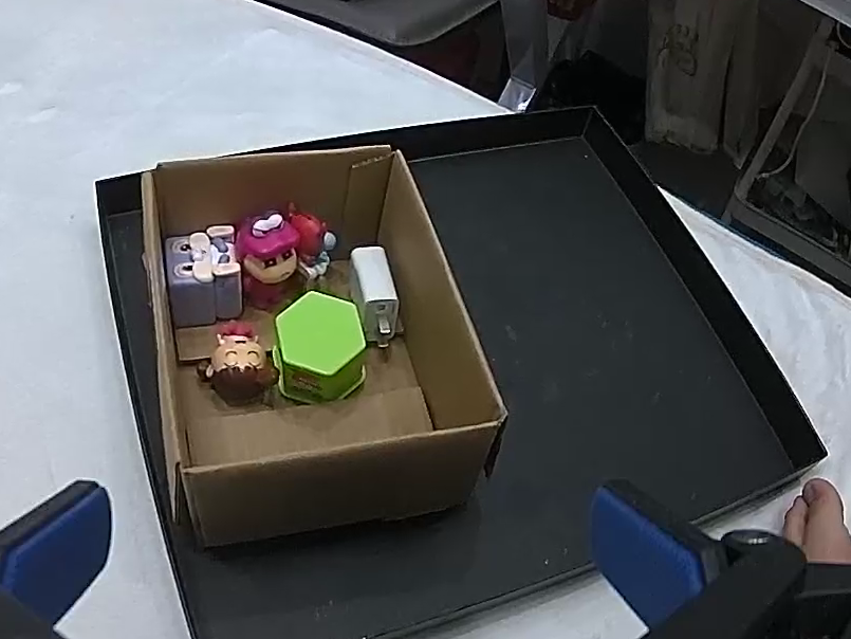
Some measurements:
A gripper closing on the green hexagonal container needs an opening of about 2 in.
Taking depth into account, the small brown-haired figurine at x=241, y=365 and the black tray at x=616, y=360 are 10 in apart.
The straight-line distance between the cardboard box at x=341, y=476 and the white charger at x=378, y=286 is 6 in.
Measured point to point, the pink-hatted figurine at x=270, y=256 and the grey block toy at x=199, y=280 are 2 in apart.
